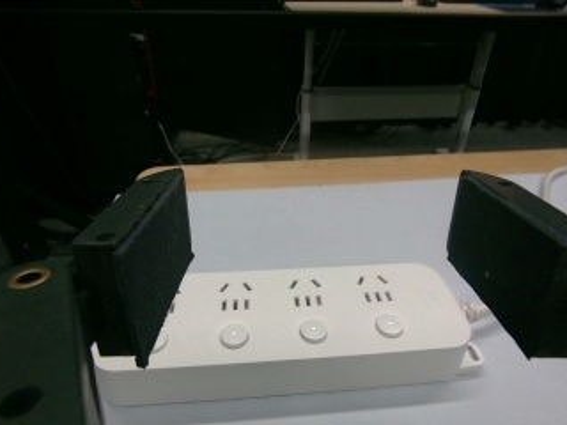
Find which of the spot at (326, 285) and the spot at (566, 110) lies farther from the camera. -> Farther: the spot at (566, 110)
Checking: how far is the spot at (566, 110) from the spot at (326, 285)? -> That's roughly 2616 millimetres.
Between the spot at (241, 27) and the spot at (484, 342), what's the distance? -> About 976 millimetres, straight-line.
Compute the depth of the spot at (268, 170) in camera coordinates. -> Maybe 479 millimetres.
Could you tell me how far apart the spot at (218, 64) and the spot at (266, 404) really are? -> It comes to 1921 millimetres.
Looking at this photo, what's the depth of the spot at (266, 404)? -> Roughly 204 millimetres from the viewpoint.
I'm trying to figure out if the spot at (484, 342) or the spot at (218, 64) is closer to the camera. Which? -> The spot at (484, 342) is closer.
